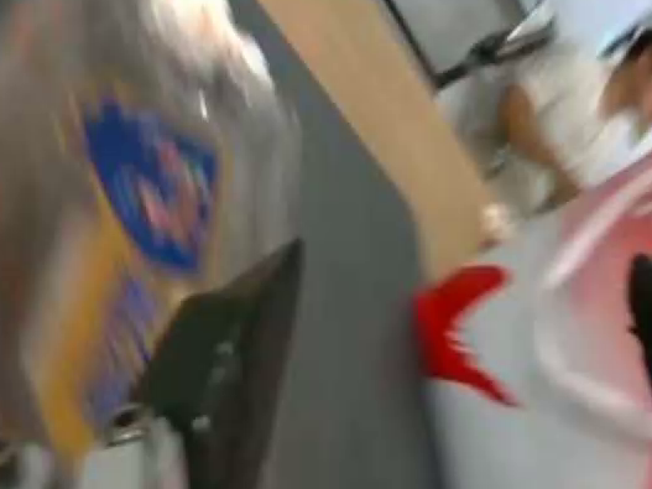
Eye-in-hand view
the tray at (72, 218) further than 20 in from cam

No.

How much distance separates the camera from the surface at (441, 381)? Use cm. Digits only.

41

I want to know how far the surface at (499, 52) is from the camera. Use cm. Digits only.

230

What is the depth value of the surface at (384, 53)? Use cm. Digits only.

69

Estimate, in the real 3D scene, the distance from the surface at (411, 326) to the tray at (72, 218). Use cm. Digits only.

27

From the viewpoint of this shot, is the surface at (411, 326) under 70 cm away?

Yes.

